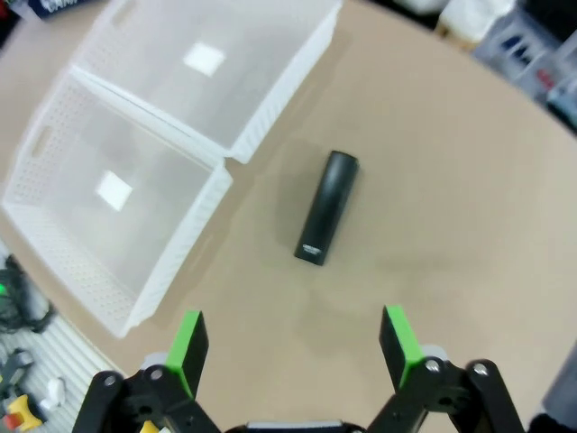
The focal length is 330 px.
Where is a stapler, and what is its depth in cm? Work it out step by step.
Pixel: (326, 207)
Edge pixels: (308, 262), (346, 154)
Size in pixels = sqrt((346 - 308)**2 + (262 - 154)**2) = 114 px
Actual size ~ 11.0 cm
Distance from the camera = focal length * actual size / size in pixels = 330 * 11.0 / 114 = 31.8 cm
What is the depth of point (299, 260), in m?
0.354
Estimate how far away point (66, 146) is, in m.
0.399
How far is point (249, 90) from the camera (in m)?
0.375
